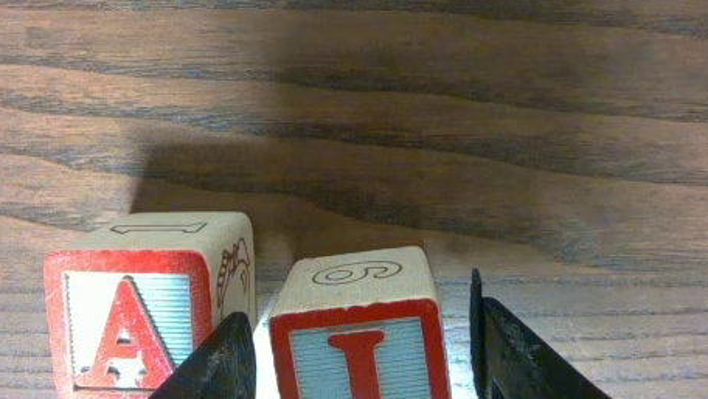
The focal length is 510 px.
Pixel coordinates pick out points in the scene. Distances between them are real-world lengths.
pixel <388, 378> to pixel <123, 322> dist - 4.7cm
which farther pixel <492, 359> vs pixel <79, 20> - pixel <79, 20>
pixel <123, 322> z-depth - 8.9cm
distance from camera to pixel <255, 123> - 11.1cm
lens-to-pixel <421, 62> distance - 10.7cm
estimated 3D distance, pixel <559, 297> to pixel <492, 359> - 3.8cm
